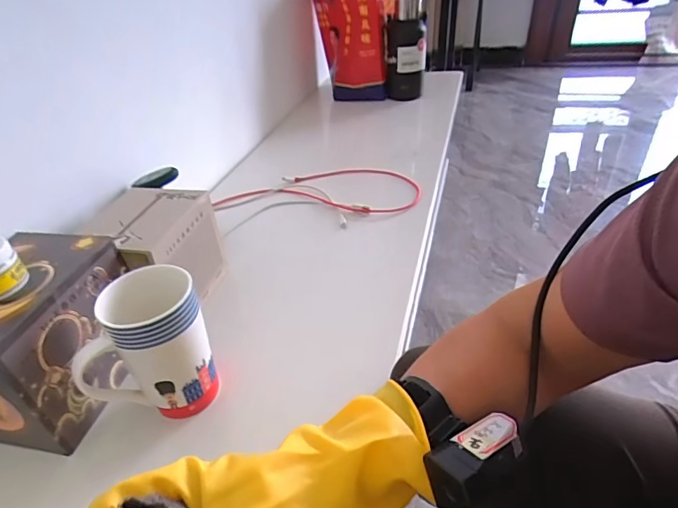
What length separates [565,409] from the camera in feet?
1.195

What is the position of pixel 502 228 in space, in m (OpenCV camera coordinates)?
(0.529, -0.081, 1.464)

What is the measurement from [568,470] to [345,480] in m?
0.216

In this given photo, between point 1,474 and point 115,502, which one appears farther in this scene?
point 1,474

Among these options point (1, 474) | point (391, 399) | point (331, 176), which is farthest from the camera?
point (331, 176)

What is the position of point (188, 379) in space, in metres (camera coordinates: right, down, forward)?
(-0.145, 0.121, 0.413)

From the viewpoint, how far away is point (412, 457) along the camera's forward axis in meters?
0.261

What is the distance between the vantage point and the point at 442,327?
107.9 cm

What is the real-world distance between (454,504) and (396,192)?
2.417 ft

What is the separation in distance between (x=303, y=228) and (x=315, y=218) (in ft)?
0.092

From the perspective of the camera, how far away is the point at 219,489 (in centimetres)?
22.0

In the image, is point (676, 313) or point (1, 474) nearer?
point (676, 313)

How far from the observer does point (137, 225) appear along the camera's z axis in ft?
1.678

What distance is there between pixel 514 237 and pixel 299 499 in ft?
4.395

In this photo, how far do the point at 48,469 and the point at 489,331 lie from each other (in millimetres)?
435

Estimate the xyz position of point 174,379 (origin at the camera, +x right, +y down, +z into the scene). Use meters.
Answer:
(-0.156, 0.118, 0.405)

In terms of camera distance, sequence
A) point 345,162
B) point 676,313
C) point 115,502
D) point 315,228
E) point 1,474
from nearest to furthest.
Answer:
point 115,502
point 676,313
point 1,474
point 315,228
point 345,162

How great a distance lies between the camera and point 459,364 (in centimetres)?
32.5

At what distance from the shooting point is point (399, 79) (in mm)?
1284

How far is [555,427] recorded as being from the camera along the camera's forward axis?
36.2 centimetres

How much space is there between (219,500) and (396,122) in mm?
1163

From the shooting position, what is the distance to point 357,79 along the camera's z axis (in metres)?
1.299

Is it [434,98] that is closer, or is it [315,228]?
[315,228]
